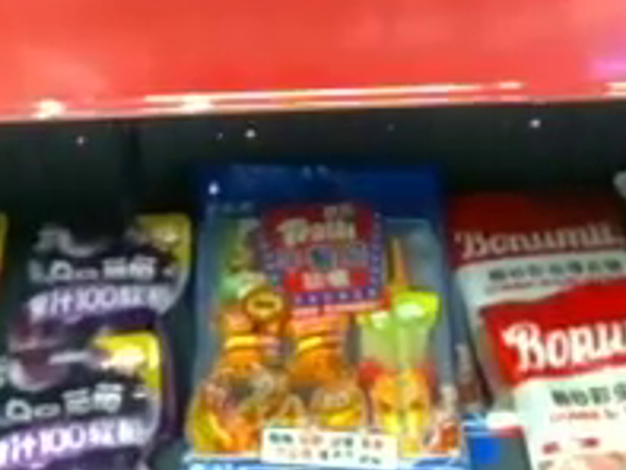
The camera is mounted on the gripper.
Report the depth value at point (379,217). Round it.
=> 68 cm
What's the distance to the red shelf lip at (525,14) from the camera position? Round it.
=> 25 cm
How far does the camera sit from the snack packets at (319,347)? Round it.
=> 62 cm
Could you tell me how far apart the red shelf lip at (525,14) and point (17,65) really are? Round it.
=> 12 cm
